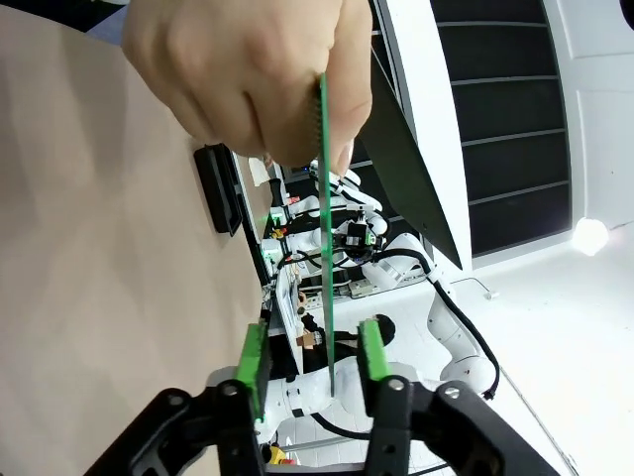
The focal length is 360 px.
If I'm looking through this camera, how far away is point 469,325?
A. 3.248 metres B. 0.887 metres C. 1.697 metres
=> B
What depth does the camera see point 456,111 at?
A. 7.779 metres B. 4.542 metres
=> B
Estimate depth: point 583,200.
A. 1.763 metres B. 2.901 metres C. 4.775 metres D. 7.859 metres
=> C
Range to point 10,174?
A. 0.024 metres B. 0.174 metres C. 0.090 metres D. 0.047 metres
=> B
Depth of point 504,345 from the viewer?
A. 13.876 metres B. 7.010 metres C. 3.541 metres
=> C
